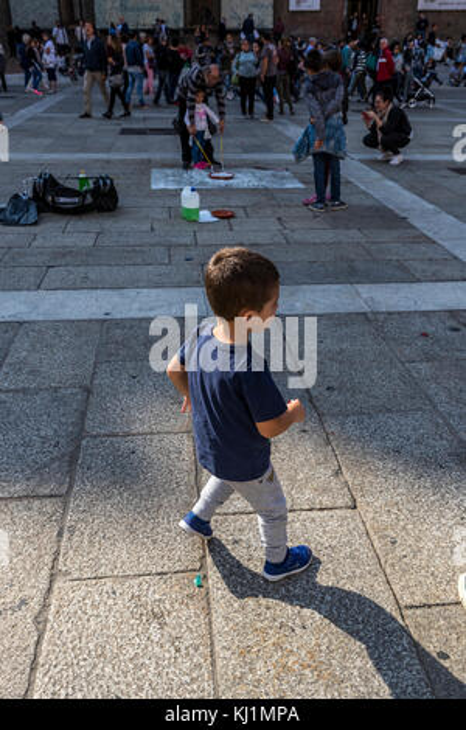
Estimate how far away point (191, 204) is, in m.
7.26
